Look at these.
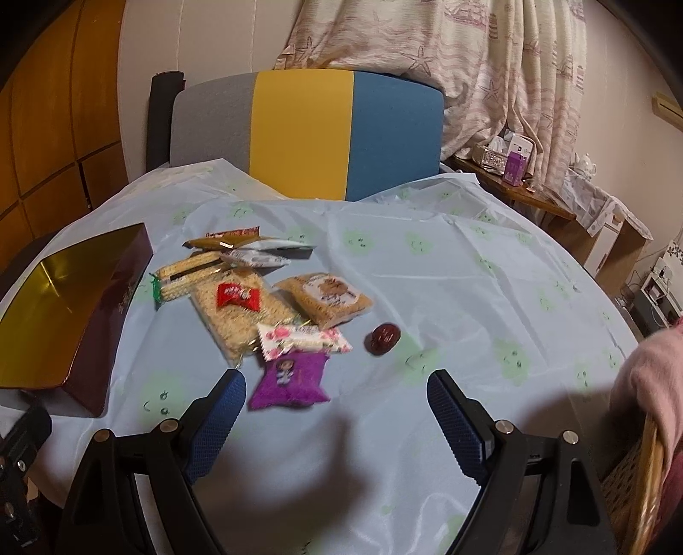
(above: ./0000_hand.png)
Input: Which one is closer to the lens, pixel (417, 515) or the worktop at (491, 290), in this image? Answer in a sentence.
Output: Pixel (417, 515) sits closer.
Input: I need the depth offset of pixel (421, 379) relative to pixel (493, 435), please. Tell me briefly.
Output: Roughly 5.3 in.
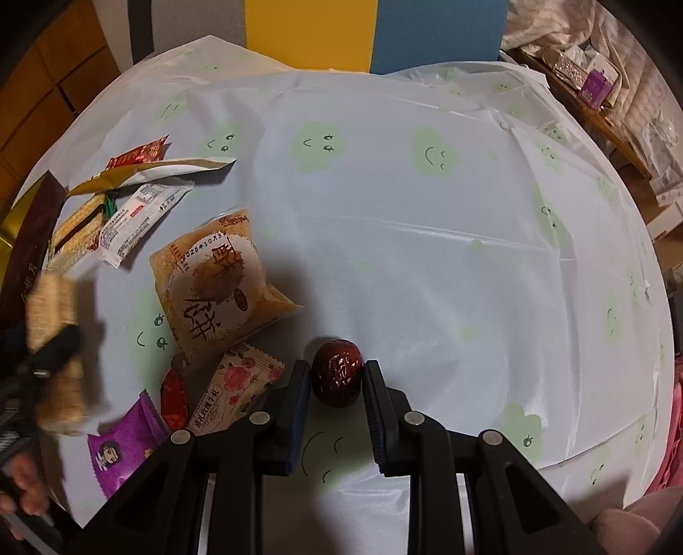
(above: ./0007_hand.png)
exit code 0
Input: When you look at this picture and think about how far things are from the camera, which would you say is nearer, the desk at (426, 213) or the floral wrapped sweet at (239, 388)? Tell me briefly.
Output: The floral wrapped sweet, by the look of it.
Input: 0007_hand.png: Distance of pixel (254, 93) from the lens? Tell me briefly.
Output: About 8.1 in from the camera.
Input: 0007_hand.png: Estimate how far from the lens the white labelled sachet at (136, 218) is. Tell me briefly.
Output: Estimated at 5.6 in.
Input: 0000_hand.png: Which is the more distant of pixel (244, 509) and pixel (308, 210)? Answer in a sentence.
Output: That would be pixel (308, 210).
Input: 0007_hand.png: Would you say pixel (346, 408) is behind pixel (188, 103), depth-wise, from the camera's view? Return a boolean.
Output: false
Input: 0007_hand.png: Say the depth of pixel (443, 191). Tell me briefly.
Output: Approximately 6.7 in.
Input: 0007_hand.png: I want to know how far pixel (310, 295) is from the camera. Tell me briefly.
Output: Roughly 5.6 in.
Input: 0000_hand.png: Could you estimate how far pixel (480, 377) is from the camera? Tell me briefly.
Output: Somewhere near 7.9 in.
